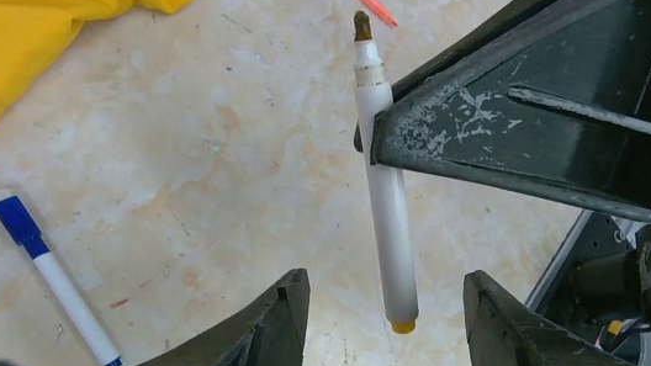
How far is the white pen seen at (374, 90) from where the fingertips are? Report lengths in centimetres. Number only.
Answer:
6.3
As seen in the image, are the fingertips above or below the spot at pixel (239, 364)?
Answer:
above
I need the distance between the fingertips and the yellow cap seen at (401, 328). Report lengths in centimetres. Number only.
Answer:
1.9
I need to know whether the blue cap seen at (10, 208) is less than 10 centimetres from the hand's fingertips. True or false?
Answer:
false
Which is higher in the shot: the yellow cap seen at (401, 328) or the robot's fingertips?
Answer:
the robot's fingertips
